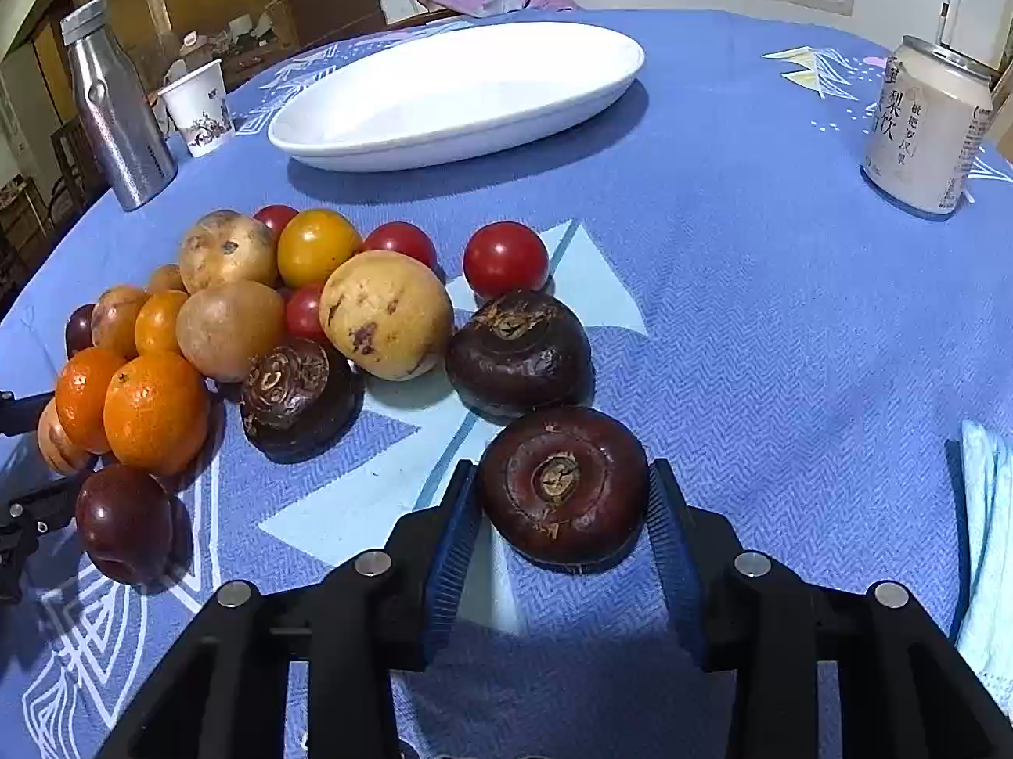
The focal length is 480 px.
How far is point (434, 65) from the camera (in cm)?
35.2
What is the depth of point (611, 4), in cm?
109.5
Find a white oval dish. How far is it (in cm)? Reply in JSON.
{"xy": [455, 95], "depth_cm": 31.5}
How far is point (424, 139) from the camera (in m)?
0.199
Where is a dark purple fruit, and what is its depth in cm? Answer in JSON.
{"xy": [564, 480], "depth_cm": 11.0}
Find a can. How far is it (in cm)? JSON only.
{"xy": [934, 112], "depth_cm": 16.3}
